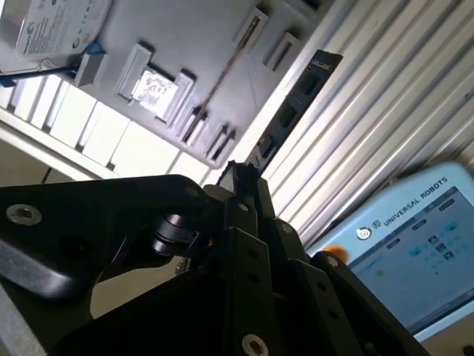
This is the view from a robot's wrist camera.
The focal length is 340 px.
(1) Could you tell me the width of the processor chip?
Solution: roughly 0.04 m
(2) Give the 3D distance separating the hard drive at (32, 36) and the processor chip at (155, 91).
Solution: roughly 0.12 m
